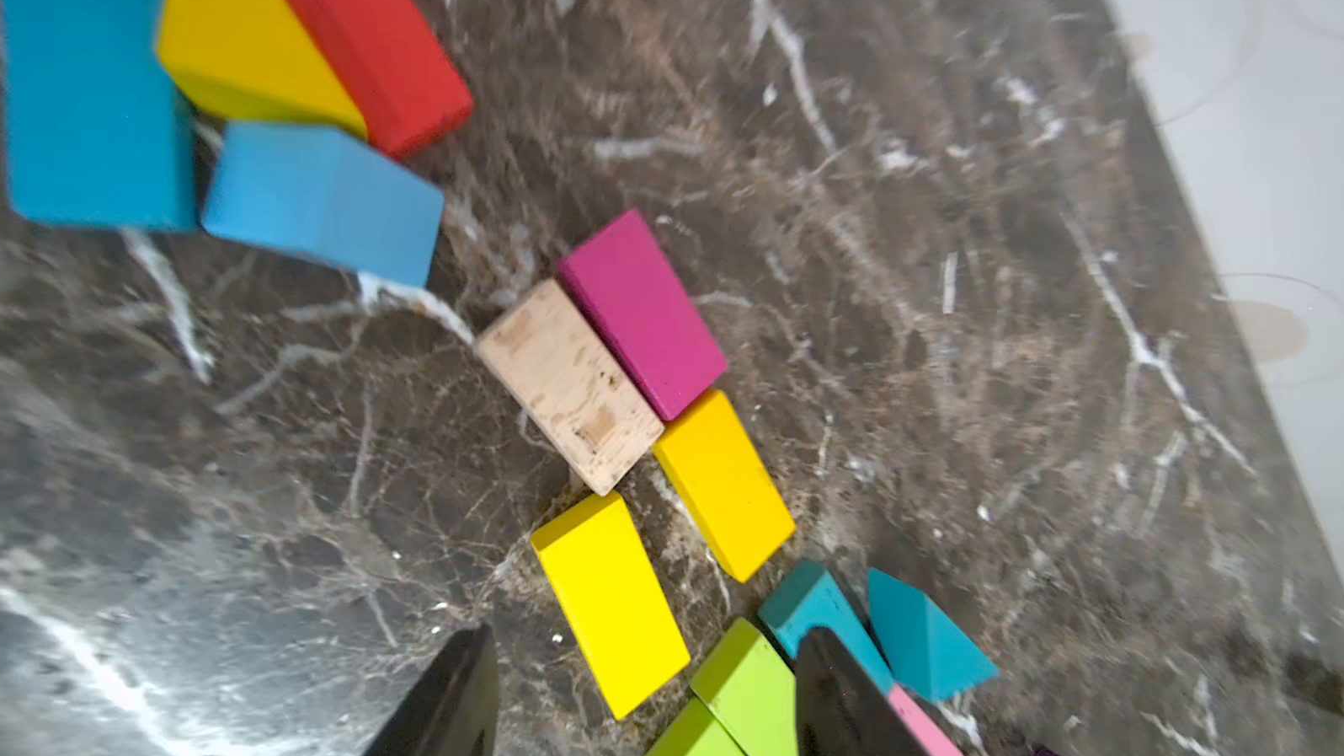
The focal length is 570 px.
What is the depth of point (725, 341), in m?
0.211
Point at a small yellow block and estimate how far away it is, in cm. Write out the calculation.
Location: (706, 453)
Edges: (684, 414), (768, 558)
Size in the image = sqrt((768 - 684)^2 + (558 - 414)^2) = 167 px
Physical size ≈ 6.0 cm
Distance = focal length * physical size / size in the image = 570 * 6.0 / 167 = 20.5 cm
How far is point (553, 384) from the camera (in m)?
0.171
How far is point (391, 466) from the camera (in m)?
0.165
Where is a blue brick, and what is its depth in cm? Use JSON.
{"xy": [99, 119], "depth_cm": 12.6}
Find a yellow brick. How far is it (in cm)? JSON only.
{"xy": [239, 56], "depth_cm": 12.5}
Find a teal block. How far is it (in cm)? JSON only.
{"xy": [936, 660], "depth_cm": 21.6}
